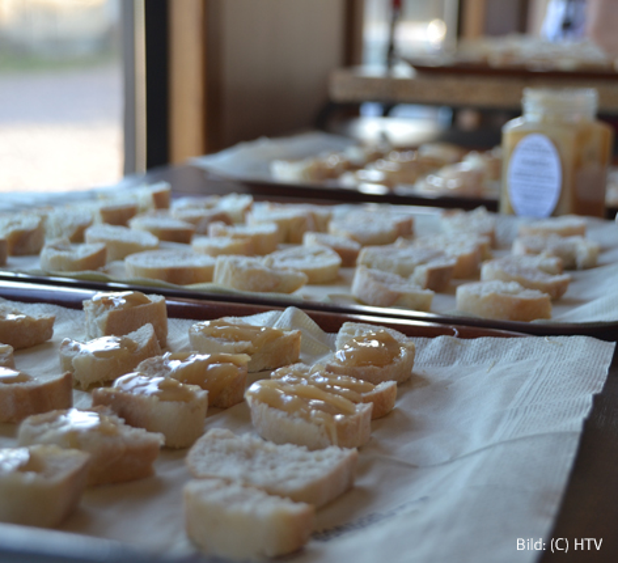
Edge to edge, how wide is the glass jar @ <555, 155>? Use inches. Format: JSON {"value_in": 3.8}
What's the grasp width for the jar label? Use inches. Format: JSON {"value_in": 1.9}
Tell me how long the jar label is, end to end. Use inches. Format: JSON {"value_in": 2.9}
